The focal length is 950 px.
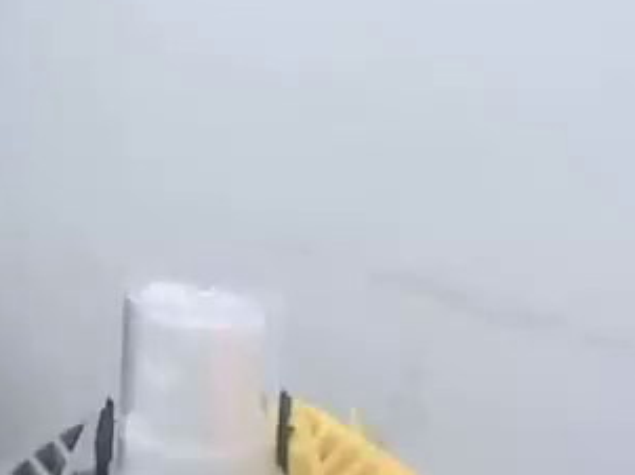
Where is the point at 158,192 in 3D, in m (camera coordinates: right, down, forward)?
(-0.176, -0.050, 1.051)

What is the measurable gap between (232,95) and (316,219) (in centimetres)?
17.0

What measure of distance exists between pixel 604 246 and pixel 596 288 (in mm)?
33

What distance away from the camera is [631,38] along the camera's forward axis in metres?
0.758

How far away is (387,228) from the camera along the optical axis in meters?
0.879

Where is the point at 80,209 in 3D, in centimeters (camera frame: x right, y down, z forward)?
(-28.1, -3.4, 111.9)

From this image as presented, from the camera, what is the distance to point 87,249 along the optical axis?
111.4cm

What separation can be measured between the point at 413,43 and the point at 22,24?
22.42 inches

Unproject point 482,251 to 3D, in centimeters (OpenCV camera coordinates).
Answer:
(13.9, 1.2, 82.4)

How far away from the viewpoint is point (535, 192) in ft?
2.621

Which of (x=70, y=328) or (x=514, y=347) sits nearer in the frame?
(x=514, y=347)

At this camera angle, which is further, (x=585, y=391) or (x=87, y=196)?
(x=87, y=196)

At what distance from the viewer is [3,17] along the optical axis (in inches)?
47.87

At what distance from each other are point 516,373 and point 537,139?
7.55 inches

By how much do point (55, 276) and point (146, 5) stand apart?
0.341 metres

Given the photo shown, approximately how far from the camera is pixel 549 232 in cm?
79.0

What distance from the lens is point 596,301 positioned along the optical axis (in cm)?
76.5

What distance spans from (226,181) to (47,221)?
0.286 metres

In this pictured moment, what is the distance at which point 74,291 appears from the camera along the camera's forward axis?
3.692 ft

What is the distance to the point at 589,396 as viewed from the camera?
0.766 meters

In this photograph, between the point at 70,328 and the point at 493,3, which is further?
the point at 70,328
